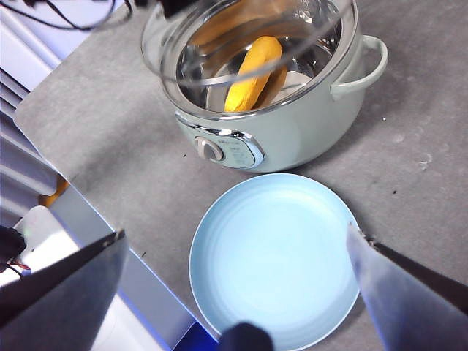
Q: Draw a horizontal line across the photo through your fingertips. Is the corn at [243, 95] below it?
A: no
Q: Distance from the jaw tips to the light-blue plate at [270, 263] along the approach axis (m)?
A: 0.206 m
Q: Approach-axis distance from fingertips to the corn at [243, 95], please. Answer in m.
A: 0.305 m
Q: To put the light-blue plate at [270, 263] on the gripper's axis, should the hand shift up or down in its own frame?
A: down
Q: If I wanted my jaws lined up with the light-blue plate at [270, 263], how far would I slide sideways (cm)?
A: 3.7 cm right
